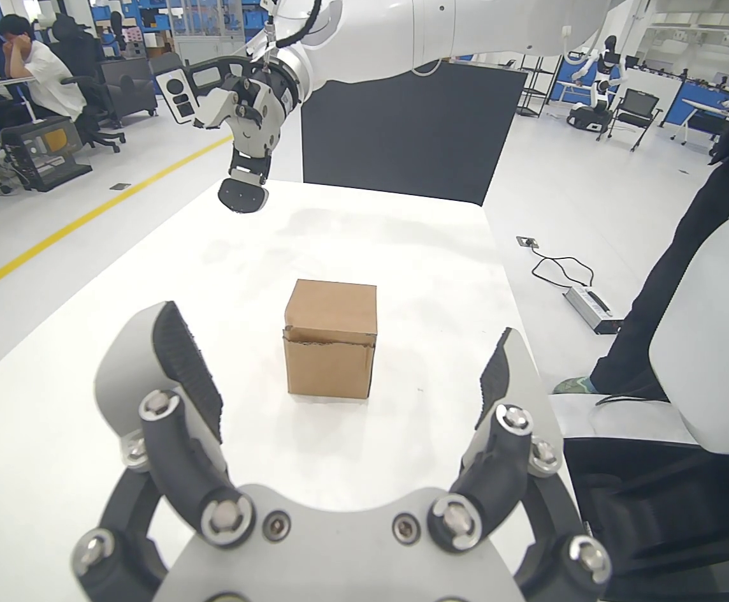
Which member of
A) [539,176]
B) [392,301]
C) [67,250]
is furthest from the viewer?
[539,176]

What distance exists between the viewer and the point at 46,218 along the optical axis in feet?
5.790

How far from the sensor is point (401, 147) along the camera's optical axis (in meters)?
1.134

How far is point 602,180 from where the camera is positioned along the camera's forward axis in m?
3.319

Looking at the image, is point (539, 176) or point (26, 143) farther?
point (539, 176)

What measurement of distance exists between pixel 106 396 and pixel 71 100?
143.47 inches

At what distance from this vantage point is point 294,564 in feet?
0.161

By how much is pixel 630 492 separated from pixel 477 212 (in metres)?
0.661

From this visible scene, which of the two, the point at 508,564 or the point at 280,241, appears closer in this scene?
the point at 508,564

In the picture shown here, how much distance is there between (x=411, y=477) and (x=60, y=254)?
2156mm

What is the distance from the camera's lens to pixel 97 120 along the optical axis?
2.787m

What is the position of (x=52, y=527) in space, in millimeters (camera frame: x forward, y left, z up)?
(183, 232, -168)

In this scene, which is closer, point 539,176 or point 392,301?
point 392,301

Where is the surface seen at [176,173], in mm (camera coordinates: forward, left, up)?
(2445, 1576, 1076)

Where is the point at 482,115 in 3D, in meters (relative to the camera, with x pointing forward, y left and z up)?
(1.050, -0.395, 0.619)

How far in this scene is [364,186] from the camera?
1237mm

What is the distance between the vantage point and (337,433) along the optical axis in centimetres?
26.5

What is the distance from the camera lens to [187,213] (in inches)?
22.12

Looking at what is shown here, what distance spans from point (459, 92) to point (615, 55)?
6.597 meters

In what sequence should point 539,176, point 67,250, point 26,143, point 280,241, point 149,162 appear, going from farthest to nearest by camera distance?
point 539,176 > point 149,162 > point 26,143 > point 67,250 > point 280,241

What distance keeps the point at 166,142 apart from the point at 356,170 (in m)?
3.060

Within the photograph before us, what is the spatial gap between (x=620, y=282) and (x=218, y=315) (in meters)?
2.239

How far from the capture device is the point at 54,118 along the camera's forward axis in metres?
2.072
